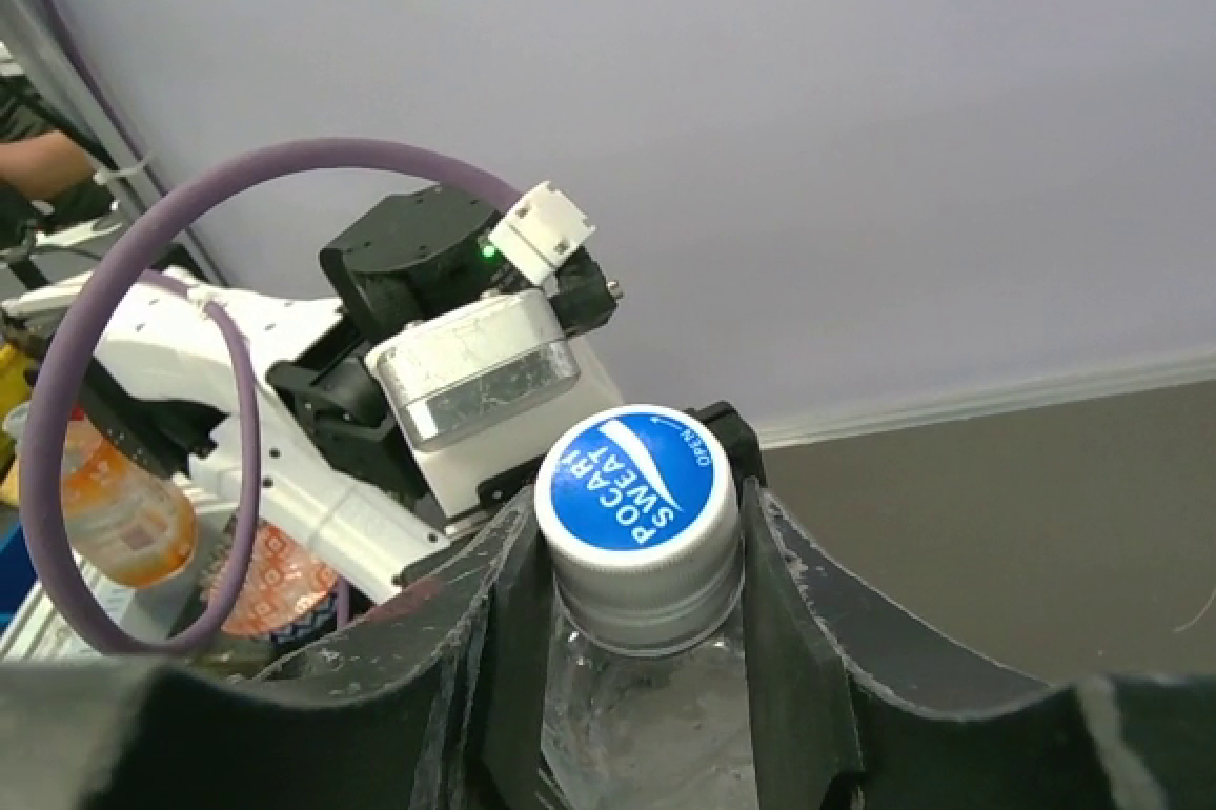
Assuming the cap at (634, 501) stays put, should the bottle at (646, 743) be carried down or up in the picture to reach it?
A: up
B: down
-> A: up
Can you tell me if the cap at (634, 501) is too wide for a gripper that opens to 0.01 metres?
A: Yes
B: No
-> A: Yes
